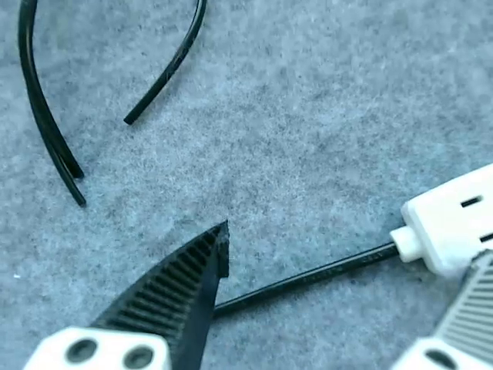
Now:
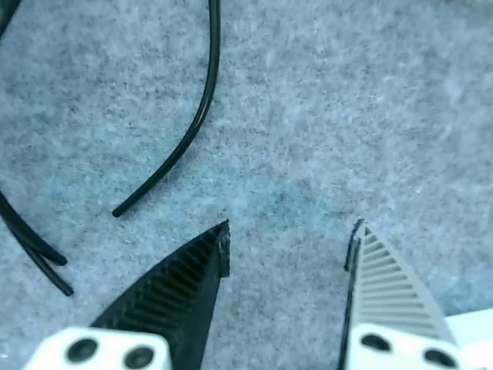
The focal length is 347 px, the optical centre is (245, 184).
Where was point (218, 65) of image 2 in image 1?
out of view
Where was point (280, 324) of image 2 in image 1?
[274, 215]
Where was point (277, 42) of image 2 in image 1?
out of view
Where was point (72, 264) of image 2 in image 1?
[88, 178]
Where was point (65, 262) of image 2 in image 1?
[83, 176]
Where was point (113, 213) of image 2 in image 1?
[125, 120]
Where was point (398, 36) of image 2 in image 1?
out of view
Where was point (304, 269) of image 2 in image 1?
[292, 155]
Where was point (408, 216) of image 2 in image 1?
[382, 90]
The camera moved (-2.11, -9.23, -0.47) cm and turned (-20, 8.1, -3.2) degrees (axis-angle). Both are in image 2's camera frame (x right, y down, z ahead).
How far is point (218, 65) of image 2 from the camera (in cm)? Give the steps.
Match in image 1: out of view, so can't triangulate
Depth by eye ≈ 11.8 cm
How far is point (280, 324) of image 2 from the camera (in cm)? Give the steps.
Match in image 1: (274, 215)
Lens distortion: small
Without the rotation = (274, 215) rotated by (20, -8.1, 3.2) degrees = (226, 92)
Disparity in y = 92 - 324 = -232 px
Pixels from centre = 92 - 184 = -92 px
Depth = (focal length * move down - pixels from centre * move ahead) / disparity = (347 * (-9.23) - (-92) * (-0.47)) / (-232) = (-3202.81 - 43.24) / (-232) = -3246.05 / (-232) = 14.0 cm
